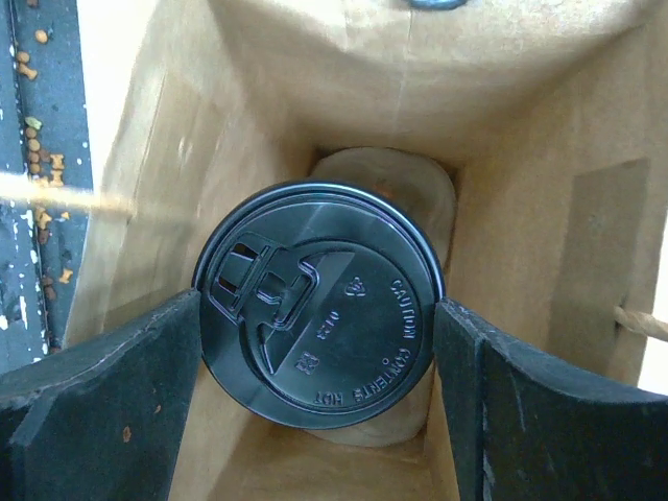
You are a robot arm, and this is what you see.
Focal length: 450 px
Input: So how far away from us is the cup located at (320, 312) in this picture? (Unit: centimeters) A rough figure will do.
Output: roughly 14 cm
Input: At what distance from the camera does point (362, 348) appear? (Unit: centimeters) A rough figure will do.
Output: roughly 14 cm
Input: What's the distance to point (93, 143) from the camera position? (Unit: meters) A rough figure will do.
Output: roughly 0.28 m
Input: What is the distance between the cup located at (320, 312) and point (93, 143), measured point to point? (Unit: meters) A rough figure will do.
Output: roughly 0.22 m
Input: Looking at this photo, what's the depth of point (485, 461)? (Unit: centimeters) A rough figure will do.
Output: roughly 9 cm
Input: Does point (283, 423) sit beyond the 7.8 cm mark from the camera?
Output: yes
